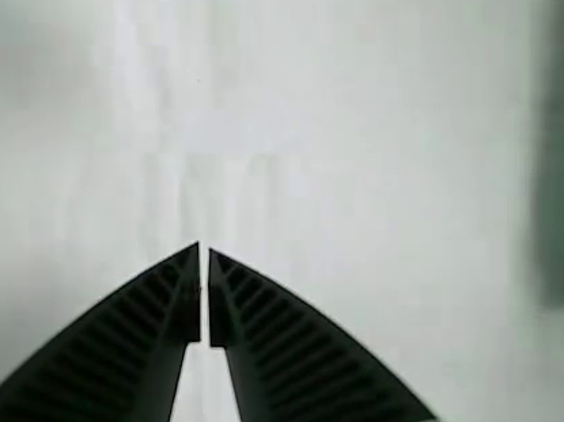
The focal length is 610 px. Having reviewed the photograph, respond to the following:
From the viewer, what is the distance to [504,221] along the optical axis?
0.678 ft

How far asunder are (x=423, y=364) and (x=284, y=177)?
0.275 feet

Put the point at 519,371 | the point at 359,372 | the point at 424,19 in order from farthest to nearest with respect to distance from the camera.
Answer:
1. the point at 519,371
2. the point at 424,19
3. the point at 359,372

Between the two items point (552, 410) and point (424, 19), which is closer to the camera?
point (424, 19)

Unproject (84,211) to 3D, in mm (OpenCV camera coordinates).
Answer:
(-66, 0, 204)

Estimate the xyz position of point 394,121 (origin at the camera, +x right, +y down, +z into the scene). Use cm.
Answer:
(3.6, -2.9, 19.6)

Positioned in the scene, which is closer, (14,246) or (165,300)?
(165,300)

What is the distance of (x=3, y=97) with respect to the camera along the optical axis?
7.59 inches

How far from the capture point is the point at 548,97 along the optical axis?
0.636 ft

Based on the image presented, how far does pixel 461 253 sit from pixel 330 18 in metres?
0.089

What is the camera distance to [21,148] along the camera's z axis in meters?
0.198

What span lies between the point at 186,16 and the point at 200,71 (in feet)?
0.056

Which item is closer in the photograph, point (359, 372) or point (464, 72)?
point (359, 372)

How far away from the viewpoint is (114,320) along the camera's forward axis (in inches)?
4.16

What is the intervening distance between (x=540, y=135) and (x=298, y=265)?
0.087 metres

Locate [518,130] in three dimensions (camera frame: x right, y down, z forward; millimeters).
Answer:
(74, -25, 197)

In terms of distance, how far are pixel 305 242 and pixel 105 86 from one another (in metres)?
0.083

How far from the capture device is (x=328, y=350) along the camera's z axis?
0.101 meters

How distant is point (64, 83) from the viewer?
19.1cm

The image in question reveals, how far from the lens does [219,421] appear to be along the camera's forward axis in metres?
0.230

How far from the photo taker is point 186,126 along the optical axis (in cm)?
19.5

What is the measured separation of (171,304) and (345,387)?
3.6cm

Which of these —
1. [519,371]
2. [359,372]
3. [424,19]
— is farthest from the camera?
[519,371]
